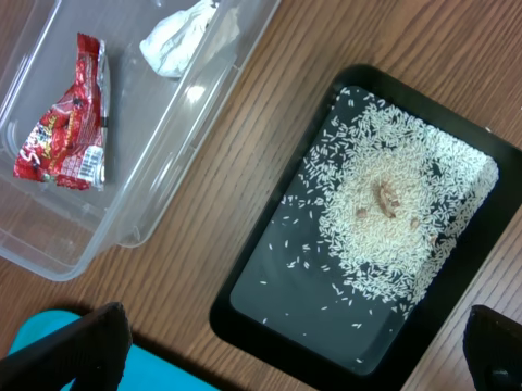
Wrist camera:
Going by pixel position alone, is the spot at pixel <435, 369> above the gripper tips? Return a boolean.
False

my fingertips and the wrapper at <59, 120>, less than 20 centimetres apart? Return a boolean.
False

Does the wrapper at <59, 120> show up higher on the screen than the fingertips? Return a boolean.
True

